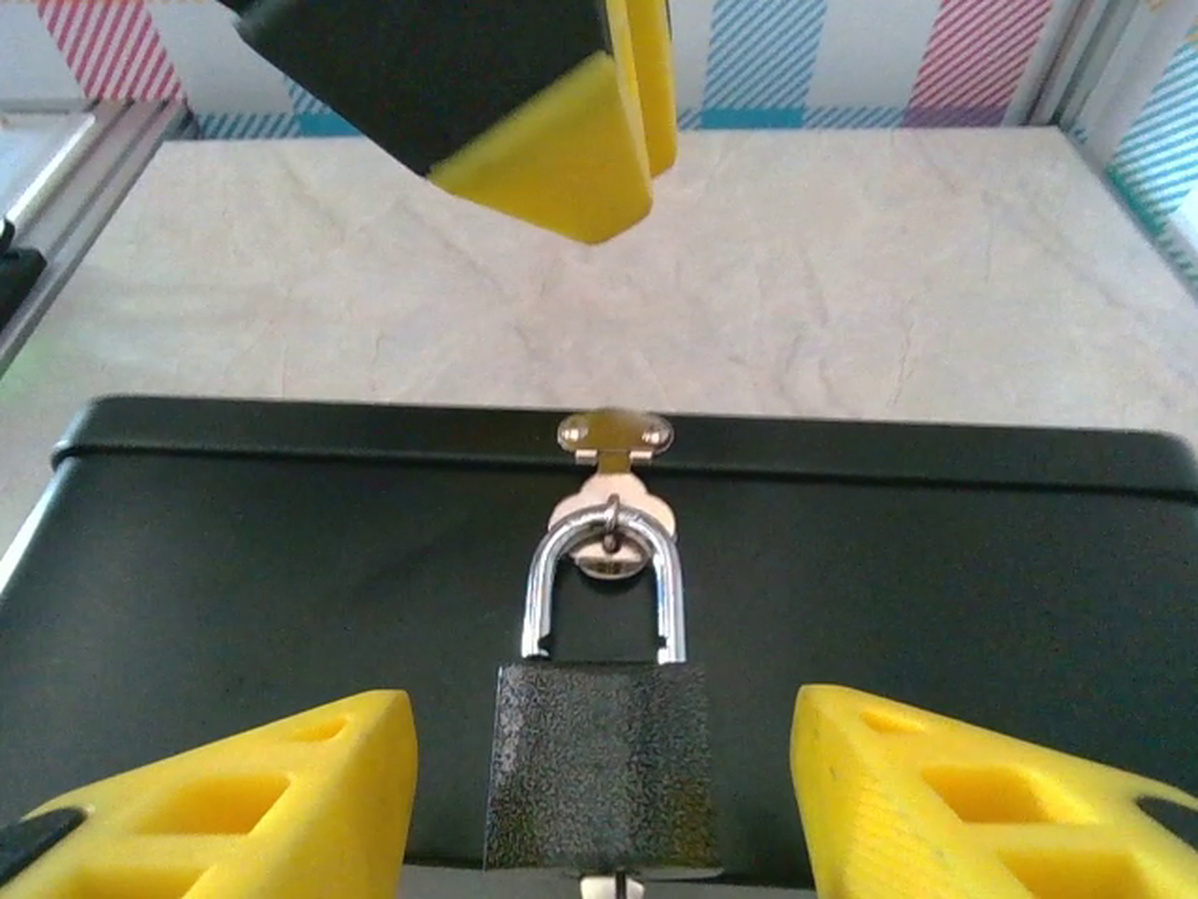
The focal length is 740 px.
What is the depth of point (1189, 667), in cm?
12.0
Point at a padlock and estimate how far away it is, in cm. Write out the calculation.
Location: (603, 759)
Edge pixels: (496, 691), (704, 691)
Apparent span = 704 - 496 = 208 px
Physical span ≈ 3.0 cm
Depth = focal length × physical span / apparent span = 740 × 3.0 / 208 = 10.7 cm
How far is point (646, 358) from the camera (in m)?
0.417
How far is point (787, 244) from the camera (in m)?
0.482
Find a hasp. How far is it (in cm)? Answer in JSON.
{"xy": [614, 435], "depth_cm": 14.5}
